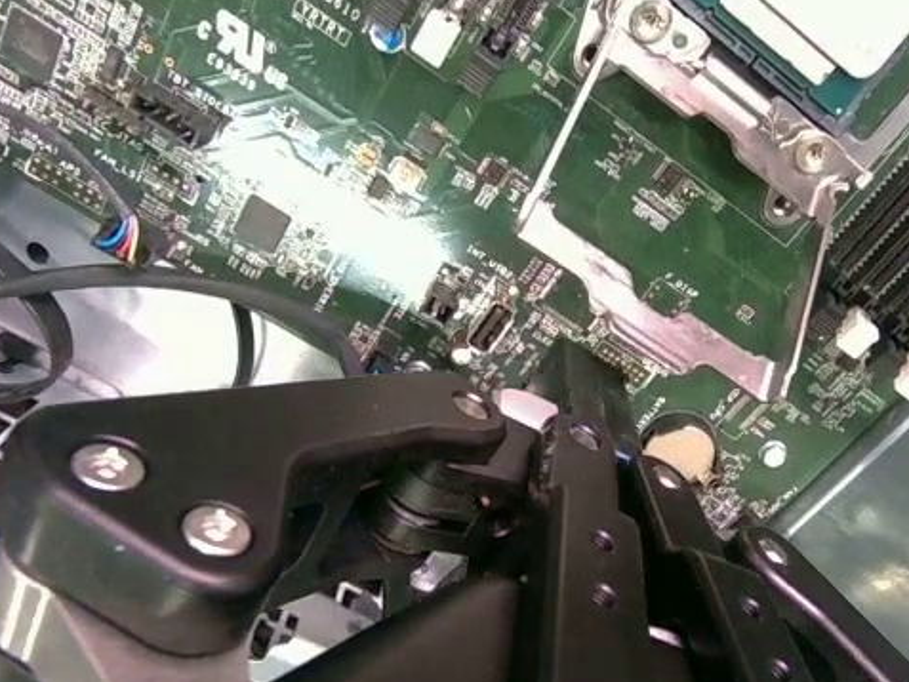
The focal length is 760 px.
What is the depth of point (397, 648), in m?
0.072
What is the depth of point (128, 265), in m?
0.170
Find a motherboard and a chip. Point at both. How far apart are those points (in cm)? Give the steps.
Motherboard: at (669, 172), depth ≈ 17.5 cm
Chip: at (263, 223), depth ≈ 18.3 cm
Difference in the image plane ≈ 9.8 cm
Depth difference = 18.3 − 17.5 = 0.8 cm
Total distance = √(difference in the image plane² + depth difference²) = √(9.8² + 0.8²) = 9.8 cm
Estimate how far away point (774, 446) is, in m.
0.212
